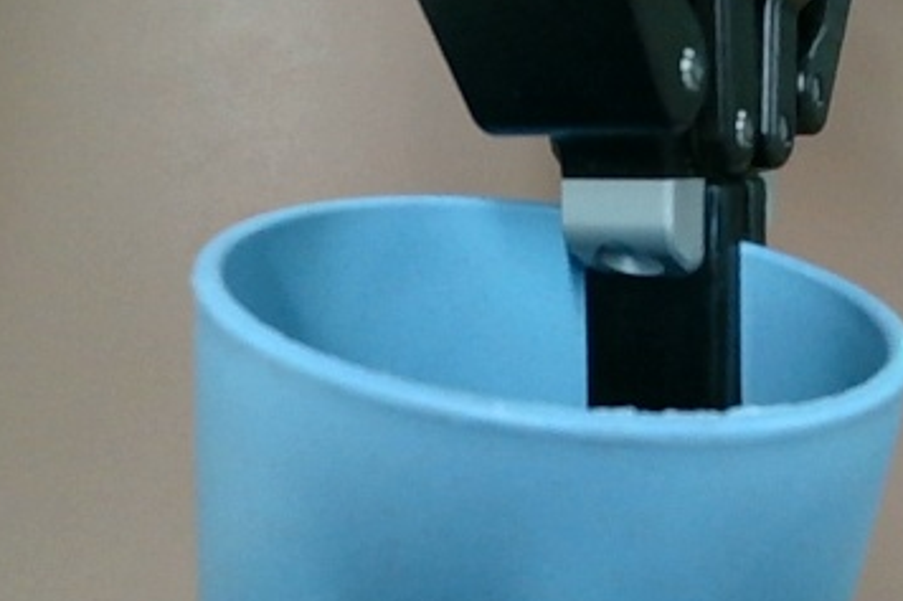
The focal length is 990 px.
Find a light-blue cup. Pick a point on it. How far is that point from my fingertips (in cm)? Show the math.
Where the fingertips would meet: at (529, 595), depth ≈ 16.4 cm
Light-blue cup: at (495, 599), depth ≈ 8.2 cm
Forward = object depth - fingertip depth = 8.2 - 16.4 = -8.2 cm
Right of the fingertips ≈ 0.2 cm
Down from the fingertips ≈ -3.1 cm
Straight-line distance = sqrt(forward^2 + right^2 + down^2) = sqrt((-8.2)^2 + 0.2^2 + (-3.1)^2) = 8.8 cm
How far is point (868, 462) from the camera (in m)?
0.096
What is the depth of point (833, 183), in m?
0.648
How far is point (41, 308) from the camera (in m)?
0.503
